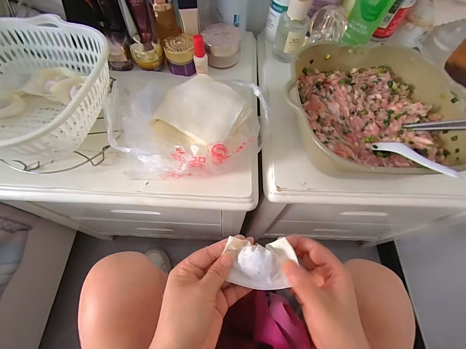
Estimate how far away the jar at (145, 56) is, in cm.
39.3
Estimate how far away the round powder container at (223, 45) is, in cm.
40.9
